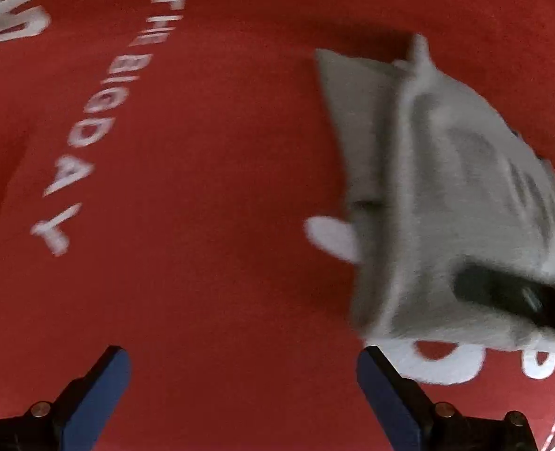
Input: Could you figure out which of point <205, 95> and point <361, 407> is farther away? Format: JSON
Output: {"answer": "point <205, 95>"}
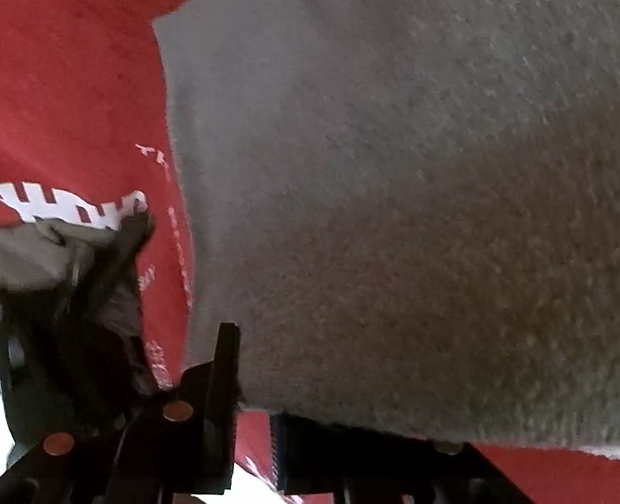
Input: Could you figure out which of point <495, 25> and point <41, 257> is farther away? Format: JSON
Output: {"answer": "point <41, 257>"}
